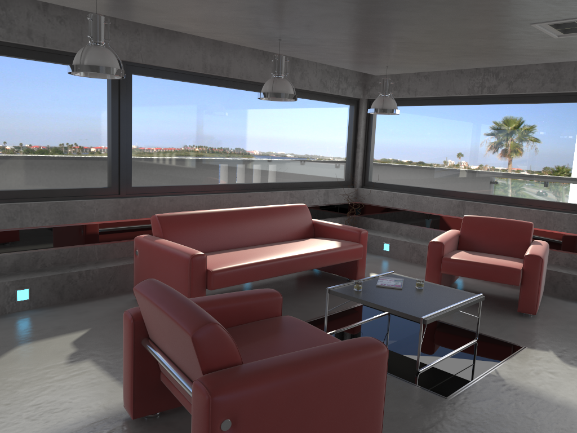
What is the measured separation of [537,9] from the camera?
11.1ft

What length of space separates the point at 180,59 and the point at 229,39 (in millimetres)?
1145

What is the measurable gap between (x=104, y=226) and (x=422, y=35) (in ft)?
12.3

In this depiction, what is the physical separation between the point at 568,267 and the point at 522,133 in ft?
6.08

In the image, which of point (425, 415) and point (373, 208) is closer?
point (425, 415)

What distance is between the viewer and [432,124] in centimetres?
767

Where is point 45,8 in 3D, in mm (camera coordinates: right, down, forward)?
(-2302, -1976, 4742)

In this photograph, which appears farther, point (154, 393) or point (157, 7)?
point (157, 7)

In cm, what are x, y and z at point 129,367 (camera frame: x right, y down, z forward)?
(-91, 86, 286)

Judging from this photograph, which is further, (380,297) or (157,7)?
(380,297)

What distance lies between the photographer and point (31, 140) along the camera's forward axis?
195 inches

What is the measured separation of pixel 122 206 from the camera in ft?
18.3

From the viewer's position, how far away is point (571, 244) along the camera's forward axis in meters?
6.24

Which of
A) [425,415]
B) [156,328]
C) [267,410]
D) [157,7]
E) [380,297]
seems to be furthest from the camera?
[380,297]

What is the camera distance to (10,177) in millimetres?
4863

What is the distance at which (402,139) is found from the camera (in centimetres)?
806

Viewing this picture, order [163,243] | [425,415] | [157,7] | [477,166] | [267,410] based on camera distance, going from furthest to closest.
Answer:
[477,166]
[163,243]
[157,7]
[425,415]
[267,410]

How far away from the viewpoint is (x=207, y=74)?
620cm

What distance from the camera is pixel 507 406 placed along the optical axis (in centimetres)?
334

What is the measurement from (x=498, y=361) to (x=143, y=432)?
2.81m

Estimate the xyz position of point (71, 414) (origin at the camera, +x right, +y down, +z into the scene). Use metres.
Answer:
(-1.29, 1.18, 2.98)

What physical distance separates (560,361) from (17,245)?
5.02m

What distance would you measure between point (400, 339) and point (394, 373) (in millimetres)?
716
